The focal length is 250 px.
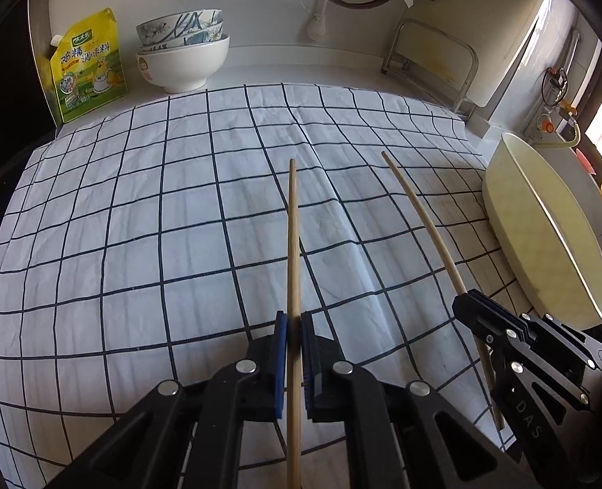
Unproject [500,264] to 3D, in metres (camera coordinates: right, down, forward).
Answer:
(0.205, 0.018, 0.195)

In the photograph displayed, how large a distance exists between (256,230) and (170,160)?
114 mm

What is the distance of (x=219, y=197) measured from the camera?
0.590 ft

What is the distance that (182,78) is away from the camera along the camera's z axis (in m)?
0.25

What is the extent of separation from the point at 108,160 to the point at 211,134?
0.11 meters

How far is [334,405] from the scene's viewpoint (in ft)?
0.21

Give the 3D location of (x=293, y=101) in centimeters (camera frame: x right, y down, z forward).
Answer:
(-0.8, -17.7, 27.2)

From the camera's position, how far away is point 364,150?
245 mm

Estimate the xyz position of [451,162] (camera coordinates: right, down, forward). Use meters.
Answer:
(0.198, -0.110, 0.274)

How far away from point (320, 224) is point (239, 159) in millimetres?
94

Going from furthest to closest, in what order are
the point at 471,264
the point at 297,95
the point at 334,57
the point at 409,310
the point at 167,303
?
the point at 334,57, the point at 297,95, the point at 471,264, the point at 409,310, the point at 167,303

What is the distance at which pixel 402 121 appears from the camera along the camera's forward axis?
12.09 inches

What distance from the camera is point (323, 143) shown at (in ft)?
0.78

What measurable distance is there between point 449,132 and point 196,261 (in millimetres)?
417

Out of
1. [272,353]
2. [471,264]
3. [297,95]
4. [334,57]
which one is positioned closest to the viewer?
[272,353]

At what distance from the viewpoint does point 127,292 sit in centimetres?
12.8

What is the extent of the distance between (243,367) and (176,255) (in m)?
0.10

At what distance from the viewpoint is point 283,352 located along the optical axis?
0.09m

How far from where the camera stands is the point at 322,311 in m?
0.14

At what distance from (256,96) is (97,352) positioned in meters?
0.30

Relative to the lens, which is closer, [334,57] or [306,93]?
[306,93]

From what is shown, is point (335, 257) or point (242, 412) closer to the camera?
point (242, 412)

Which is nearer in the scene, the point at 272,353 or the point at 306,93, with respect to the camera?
the point at 272,353
